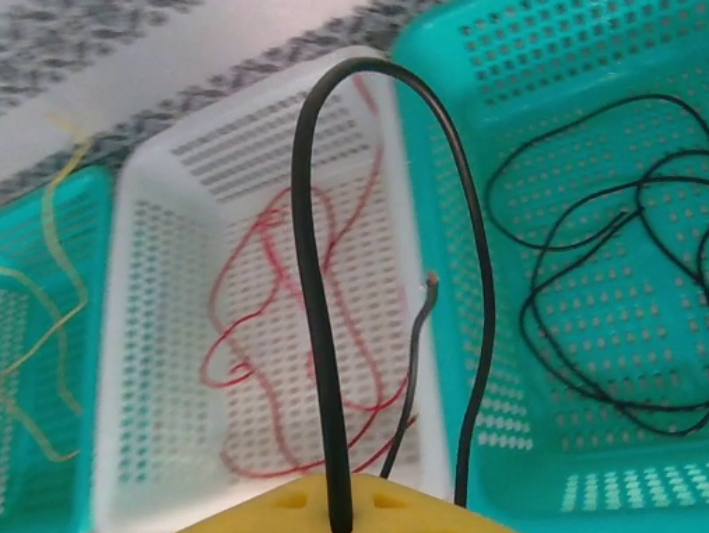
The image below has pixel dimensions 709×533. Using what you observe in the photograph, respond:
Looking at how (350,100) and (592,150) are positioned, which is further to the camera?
(350,100)

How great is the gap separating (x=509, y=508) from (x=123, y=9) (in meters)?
0.436

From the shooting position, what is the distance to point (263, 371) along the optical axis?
475 mm

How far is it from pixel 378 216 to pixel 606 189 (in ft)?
0.582

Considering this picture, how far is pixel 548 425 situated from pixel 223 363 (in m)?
0.283

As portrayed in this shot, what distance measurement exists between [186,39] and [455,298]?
31.3 centimetres

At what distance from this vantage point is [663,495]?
0.866 ft

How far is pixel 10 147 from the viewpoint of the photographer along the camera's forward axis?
55.3 centimetres

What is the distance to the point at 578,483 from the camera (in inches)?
12.09

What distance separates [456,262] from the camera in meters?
0.347

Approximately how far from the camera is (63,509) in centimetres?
51.2

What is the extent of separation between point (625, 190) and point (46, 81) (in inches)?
19.10

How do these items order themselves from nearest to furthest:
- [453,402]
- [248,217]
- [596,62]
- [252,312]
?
[453,402]
[596,62]
[252,312]
[248,217]

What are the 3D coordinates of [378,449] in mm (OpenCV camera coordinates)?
(18, 137, 406)

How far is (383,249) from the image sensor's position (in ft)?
1.524

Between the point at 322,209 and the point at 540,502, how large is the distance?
315mm

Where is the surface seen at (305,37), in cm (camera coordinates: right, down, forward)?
(-4.1, -19.0, 46.4)

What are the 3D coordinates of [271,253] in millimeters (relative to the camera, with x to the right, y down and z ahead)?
(-78, -11, 518)

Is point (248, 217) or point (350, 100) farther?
point (248, 217)

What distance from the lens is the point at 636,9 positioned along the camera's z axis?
0.396 metres

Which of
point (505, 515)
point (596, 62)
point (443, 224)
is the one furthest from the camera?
point (596, 62)

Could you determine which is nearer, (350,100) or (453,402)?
(453,402)

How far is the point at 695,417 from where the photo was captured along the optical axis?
0.332 metres
